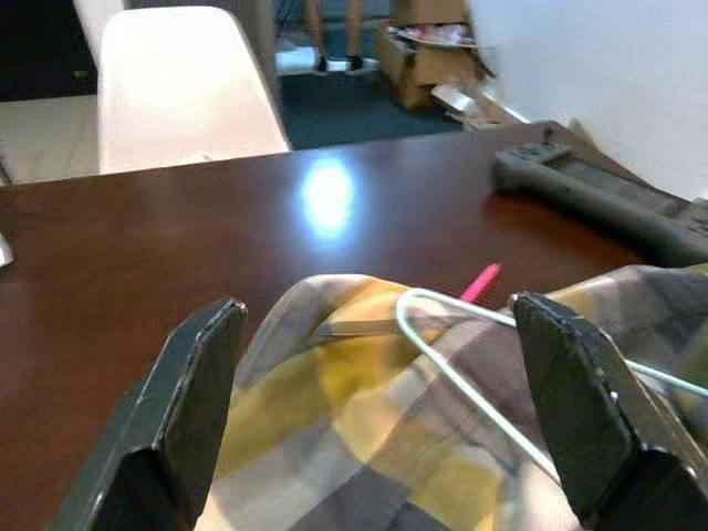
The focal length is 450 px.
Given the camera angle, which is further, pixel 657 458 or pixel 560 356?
pixel 560 356

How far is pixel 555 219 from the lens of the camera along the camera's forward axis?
45.3cm

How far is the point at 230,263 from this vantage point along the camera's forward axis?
408 mm

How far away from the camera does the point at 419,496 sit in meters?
0.208

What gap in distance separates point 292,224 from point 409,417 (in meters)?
0.266

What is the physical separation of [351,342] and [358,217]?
0.212 metres

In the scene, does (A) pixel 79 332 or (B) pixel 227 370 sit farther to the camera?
(A) pixel 79 332

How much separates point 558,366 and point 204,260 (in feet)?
1.210

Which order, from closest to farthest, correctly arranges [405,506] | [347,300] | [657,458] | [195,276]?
[657,458] → [405,506] → [347,300] → [195,276]

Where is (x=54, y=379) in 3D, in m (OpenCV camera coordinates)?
(-0.210, 0.081, 0.312)

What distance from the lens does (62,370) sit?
31.8 centimetres

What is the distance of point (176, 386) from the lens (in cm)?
7.4

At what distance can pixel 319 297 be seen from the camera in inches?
11.36

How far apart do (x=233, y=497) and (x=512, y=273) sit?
0.923 feet

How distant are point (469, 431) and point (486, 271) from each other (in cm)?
19.4

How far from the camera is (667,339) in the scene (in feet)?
0.965

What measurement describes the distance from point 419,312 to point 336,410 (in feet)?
0.240

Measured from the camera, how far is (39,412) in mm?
293

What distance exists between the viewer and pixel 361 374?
261mm

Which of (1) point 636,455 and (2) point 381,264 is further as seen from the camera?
(2) point 381,264

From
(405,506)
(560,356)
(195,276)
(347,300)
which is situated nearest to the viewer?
(560,356)

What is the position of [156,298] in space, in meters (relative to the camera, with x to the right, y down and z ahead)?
(-0.166, 0.029, 0.374)

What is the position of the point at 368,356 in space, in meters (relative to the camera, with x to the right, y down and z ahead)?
(0.007, 0.055, 0.265)
